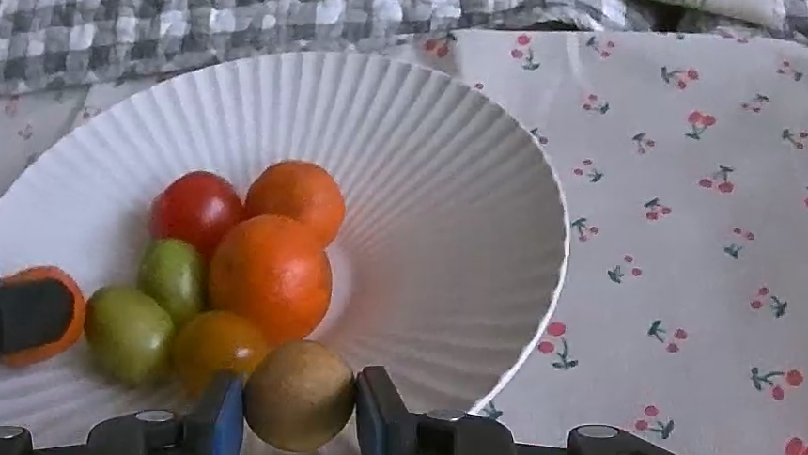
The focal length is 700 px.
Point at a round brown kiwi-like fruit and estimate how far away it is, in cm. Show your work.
Location: (302, 395)
Opposite edges: (262, 440), (338, 354)
Apparent size = sqrt((338 - 262)^2 + (440 - 354)^2) = 115 px
Physical size: about 2.3 cm
Distance = focal length * physical size / apparent size = 700 * 2.3 / 115 = 14.0 cm
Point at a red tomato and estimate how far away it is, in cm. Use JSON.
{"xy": [195, 211], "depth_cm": 24.6}
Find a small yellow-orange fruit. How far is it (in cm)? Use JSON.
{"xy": [219, 348], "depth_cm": 19.5}
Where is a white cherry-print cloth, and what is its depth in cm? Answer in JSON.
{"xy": [724, 226], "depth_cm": 22.5}
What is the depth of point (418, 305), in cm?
22.1
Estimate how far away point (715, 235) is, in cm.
22.3
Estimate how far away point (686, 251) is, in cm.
22.4
